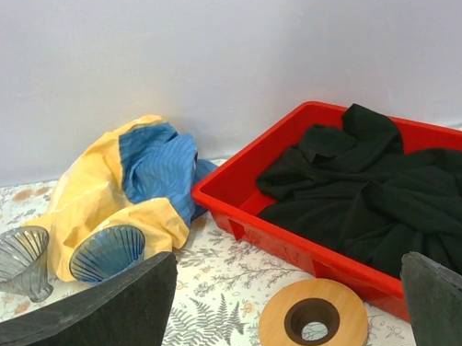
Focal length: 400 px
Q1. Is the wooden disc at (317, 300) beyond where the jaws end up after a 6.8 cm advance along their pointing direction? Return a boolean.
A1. True

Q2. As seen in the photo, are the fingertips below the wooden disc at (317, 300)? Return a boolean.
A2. False.

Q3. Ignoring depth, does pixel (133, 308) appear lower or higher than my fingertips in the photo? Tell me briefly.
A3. In the photo, pixel (133, 308) appears lower than the fingertips.

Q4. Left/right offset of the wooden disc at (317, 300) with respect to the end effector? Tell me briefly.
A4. I'd say 3.1 cm to the right.

